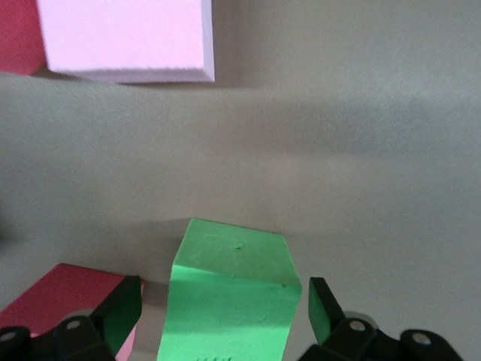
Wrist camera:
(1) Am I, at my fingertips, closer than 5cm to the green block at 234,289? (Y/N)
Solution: Y
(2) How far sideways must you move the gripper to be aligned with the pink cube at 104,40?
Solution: 4.2cm to the left.
